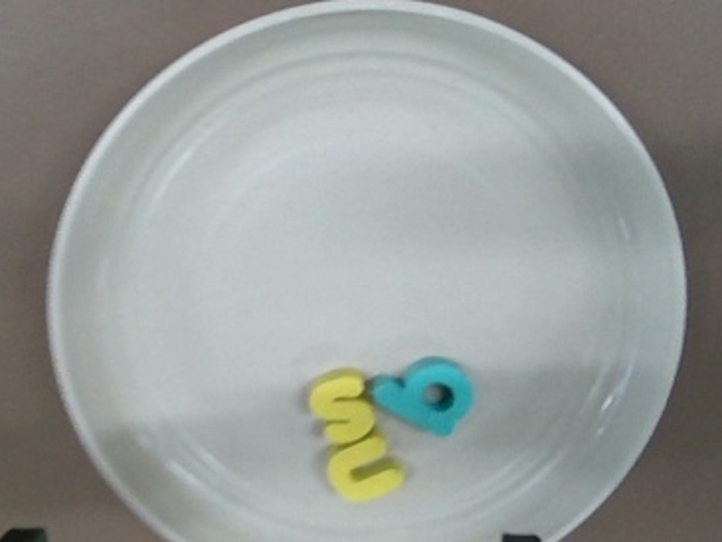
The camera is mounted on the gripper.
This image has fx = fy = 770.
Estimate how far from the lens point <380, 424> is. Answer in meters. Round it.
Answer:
Estimated at 0.27 meters.
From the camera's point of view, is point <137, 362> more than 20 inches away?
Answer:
No
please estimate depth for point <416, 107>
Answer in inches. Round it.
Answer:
9 inches, roughly.
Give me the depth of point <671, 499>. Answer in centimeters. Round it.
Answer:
Roughly 28 centimeters from the viewpoint.
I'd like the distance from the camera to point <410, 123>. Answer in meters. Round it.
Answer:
Roughly 0.24 meters.
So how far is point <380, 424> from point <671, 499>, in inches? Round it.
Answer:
Close to 4 inches.
